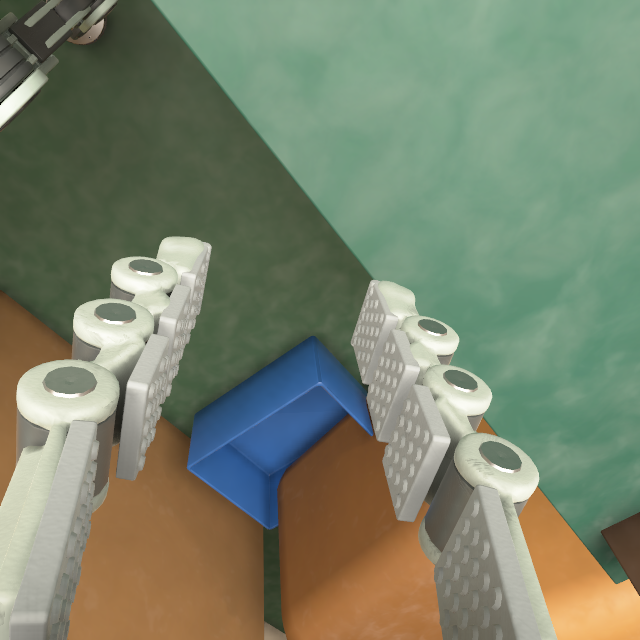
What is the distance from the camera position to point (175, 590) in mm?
1108

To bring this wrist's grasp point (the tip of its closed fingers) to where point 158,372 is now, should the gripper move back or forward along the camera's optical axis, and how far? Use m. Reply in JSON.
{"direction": "back", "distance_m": 0.046}

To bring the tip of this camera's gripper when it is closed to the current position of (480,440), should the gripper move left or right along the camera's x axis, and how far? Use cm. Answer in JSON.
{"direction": "right", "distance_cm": 3.9}

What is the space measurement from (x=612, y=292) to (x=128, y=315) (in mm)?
361

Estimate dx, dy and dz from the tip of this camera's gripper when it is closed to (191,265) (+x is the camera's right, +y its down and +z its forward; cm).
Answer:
(-2.3, -1.5, -0.9)

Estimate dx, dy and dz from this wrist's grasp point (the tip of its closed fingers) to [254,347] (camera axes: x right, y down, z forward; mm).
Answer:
(-144, 63, 1165)

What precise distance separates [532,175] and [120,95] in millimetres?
882

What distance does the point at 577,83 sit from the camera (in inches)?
12.01

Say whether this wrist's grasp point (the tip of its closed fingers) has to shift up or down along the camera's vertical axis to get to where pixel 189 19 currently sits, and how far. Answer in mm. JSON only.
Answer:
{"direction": "up", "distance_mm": 147}

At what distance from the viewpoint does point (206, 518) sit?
51.80 inches

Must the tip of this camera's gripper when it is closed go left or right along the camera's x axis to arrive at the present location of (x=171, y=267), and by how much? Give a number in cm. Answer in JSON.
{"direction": "left", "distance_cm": 2.6}

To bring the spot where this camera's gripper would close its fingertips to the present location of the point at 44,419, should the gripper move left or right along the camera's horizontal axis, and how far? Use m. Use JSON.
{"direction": "left", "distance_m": 0.031}

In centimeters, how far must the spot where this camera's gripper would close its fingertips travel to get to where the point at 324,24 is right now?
19.7

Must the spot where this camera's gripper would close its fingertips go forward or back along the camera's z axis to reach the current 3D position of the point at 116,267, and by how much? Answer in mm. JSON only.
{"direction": "back", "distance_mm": 22}

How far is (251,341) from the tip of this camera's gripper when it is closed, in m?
1.166

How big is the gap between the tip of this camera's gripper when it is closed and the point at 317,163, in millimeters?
188

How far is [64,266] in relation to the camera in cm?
116.2

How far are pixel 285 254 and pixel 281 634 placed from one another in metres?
1.458

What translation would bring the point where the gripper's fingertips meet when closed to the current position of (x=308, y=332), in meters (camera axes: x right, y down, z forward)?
(-0.017, 0.028, 1.157)

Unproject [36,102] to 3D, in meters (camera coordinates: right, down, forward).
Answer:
(-0.503, -0.386, 0.992)
